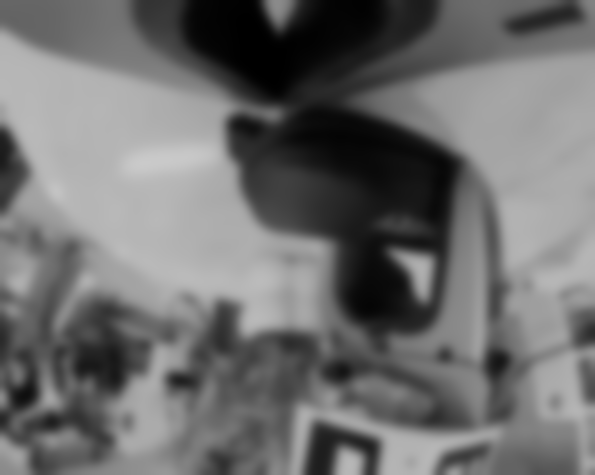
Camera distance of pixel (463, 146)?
Measured from the camera, pixel (463, 146) is 15.2 cm away.
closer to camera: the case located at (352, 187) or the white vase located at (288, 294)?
Of the case located at (352, 187) and the white vase located at (288, 294), the camera is closer to the case.
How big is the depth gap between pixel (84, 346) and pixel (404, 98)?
From the camera, pixel (84, 346) is more distant than pixel (404, 98) by 255.9 cm.
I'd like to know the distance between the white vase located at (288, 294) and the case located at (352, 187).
As the crow flies, the white vase located at (288, 294) to the case located at (352, 187) is 15.1 cm.
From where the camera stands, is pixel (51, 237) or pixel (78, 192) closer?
Of the two, pixel (51, 237) and pixel (78, 192), the one nearest the camera is pixel (78, 192).
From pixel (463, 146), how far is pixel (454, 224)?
Pixel (454, 224) lies at a distance from pixel (463, 146) of about 7.1 cm.
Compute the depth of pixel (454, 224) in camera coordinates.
The photo places pixel (454, 224) at a depth of 12.0 cm.
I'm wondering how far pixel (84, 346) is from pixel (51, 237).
The Euclidean distance from pixel (51, 237) to pixel (84, 346) measures 205.7 cm.
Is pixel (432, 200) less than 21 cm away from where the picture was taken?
yes
